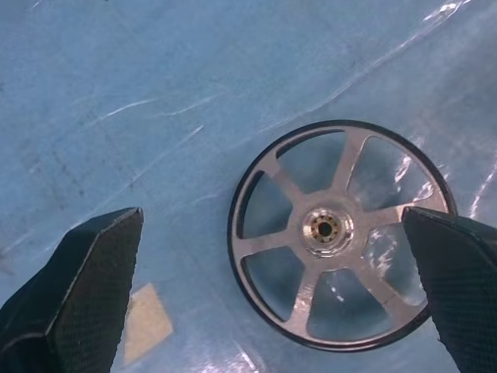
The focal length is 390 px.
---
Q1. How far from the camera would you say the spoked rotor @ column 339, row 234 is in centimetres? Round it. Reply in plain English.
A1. About 15 cm.

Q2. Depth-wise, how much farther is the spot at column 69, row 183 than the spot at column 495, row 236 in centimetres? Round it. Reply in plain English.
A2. Roughly 10 cm farther from the camera.

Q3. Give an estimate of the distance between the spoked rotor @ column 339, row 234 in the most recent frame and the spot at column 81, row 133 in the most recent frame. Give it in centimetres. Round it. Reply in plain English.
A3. Best guess: 12 cm.

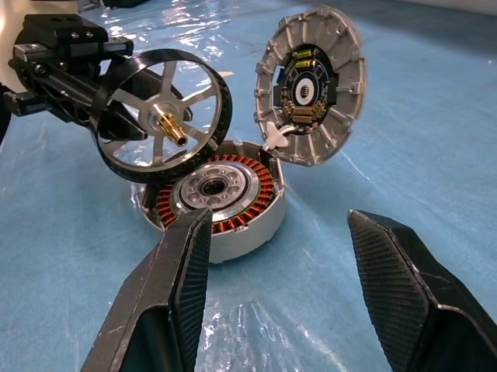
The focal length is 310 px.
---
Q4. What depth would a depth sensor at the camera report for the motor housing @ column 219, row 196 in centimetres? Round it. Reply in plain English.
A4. It's roughly 20 cm from the lens.

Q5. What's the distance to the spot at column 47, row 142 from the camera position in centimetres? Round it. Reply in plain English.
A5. The camera is 35 cm from the spot at column 47, row 142.

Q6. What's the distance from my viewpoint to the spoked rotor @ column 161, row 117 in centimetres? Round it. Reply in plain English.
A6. Depth: 17 cm.

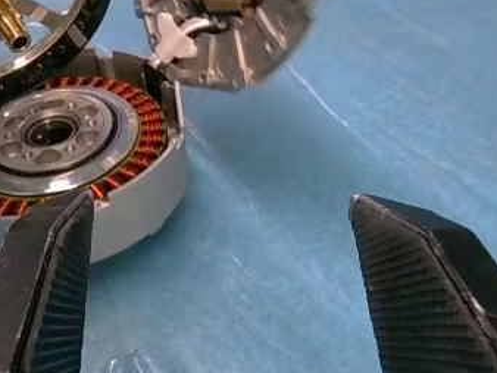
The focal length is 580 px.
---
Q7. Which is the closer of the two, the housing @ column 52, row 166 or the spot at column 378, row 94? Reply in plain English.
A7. The housing @ column 52, row 166, I think.

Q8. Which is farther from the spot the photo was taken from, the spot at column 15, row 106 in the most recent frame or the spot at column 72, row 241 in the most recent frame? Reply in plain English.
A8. It's the spot at column 15, row 106 in the most recent frame.

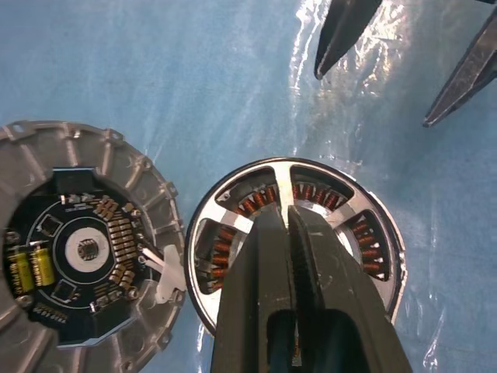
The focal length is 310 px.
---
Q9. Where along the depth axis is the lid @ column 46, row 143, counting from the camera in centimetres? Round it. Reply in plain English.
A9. Approximately 10 cm.

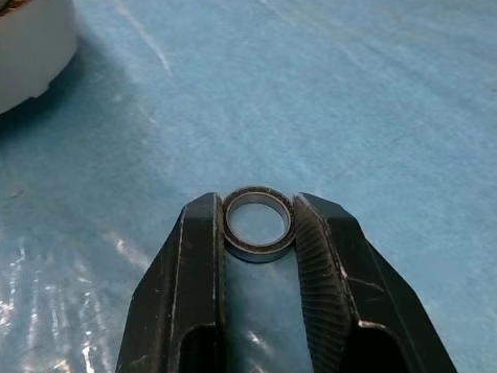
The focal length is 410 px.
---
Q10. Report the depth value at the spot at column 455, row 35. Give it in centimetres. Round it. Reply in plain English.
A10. Depth: 17 cm.

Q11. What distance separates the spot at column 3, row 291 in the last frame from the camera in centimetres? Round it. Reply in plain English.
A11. That's 9 cm.

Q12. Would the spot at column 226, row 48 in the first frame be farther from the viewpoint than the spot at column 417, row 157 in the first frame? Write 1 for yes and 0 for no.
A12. 1

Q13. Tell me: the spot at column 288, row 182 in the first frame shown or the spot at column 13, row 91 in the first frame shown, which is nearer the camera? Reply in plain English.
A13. The spot at column 288, row 182 in the first frame shown.

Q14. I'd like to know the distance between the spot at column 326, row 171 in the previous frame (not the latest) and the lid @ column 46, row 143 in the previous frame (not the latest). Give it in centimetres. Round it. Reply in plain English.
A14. About 10 cm.

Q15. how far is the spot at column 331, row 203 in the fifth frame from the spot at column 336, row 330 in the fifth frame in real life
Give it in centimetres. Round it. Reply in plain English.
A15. I'd say 3 cm.

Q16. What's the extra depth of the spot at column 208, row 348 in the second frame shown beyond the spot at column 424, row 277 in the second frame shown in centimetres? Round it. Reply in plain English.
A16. 9 cm.

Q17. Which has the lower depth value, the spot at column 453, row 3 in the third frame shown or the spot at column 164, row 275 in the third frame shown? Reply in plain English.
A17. The spot at column 164, row 275 in the third frame shown is nearer.

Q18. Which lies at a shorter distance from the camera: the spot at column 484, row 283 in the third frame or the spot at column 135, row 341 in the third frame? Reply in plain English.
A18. The nearer one is the spot at column 484, row 283 in the third frame.

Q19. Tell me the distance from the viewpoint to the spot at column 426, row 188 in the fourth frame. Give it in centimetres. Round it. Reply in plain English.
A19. It's roughly 17 cm from the lens.

